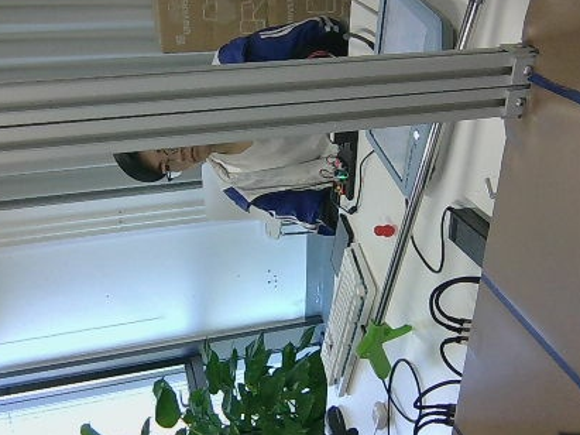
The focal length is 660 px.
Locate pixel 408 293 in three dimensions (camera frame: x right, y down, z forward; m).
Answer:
(0.207, 0.132, 1.145)

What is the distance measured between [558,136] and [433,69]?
0.425 ft

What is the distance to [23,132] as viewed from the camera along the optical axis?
503mm

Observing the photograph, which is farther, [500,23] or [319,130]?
[500,23]

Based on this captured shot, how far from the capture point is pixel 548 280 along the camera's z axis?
0.633m

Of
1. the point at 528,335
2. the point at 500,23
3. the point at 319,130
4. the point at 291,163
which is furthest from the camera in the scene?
the point at 291,163

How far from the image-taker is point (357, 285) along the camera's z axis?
1294 mm

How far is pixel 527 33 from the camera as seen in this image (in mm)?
609

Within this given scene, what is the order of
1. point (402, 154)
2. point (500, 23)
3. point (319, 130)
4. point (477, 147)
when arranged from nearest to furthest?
point (319, 130) → point (500, 23) → point (477, 147) → point (402, 154)

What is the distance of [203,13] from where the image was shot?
9.329 ft

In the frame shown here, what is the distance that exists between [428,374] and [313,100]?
0.670 m

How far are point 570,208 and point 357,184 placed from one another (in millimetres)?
733

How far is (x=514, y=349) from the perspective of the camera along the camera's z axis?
2.318ft

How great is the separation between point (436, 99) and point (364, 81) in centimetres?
7.2

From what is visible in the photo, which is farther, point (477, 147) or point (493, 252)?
point (477, 147)

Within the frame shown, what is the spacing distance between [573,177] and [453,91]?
0.130 meters

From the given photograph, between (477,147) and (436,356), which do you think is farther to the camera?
(436,356)

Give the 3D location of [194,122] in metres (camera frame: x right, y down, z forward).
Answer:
(-0.078, -0.078, 0.535)

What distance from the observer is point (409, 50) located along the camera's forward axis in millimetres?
948

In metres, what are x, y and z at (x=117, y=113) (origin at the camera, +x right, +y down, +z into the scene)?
(-0.134, -0.081, 0.514)

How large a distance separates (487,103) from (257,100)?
21.9 centimetres

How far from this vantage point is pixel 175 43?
2.867 meters

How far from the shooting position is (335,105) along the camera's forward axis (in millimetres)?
563
